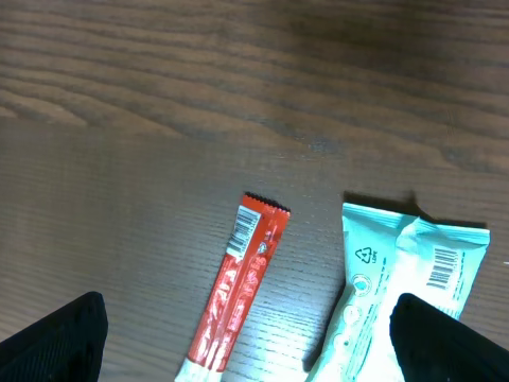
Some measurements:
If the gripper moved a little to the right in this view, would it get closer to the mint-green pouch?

yes

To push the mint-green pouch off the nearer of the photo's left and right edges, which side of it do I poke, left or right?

left

